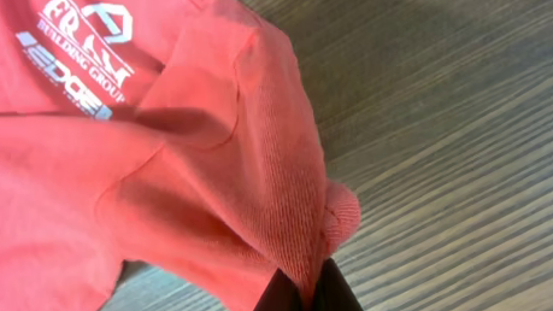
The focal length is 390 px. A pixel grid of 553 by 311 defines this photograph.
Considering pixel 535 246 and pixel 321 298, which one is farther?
pixel 535 246

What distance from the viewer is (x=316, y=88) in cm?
26.4

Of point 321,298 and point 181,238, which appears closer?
point 321,298

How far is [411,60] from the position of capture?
0.242 meters

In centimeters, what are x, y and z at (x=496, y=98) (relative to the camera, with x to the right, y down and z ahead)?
(13.6, -3.5, 22.7)

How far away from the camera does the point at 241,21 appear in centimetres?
25.8

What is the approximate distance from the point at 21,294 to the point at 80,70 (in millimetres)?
199

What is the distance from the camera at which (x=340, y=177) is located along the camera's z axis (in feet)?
0.866

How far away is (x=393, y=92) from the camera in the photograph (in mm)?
247

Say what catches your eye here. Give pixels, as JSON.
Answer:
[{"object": "sleeve", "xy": [282, 157]}]

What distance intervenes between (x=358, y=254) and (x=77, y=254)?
0.224 meters

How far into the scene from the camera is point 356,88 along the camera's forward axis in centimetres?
25.5

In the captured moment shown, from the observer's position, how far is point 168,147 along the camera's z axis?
279 millimetres

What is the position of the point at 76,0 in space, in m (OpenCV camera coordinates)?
(-0.152, -0.119, 0.306)

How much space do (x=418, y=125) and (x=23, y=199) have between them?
31.5 centimetres

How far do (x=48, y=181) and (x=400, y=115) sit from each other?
271 mm

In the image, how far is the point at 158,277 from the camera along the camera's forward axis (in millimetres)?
317

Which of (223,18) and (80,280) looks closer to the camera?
(223,18)
